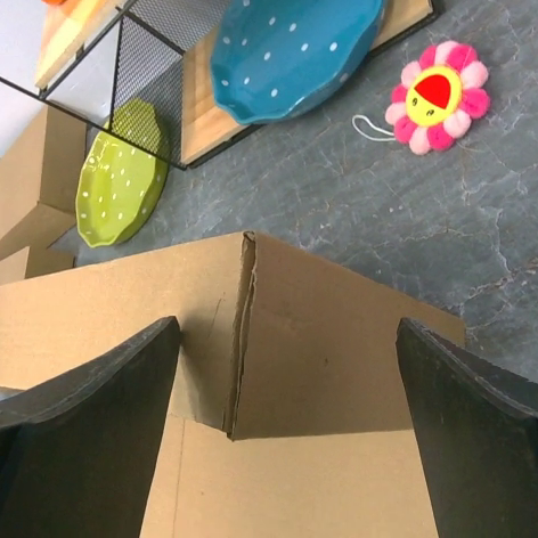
gripper approach distance the blue plate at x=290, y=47 (mm) ... 315
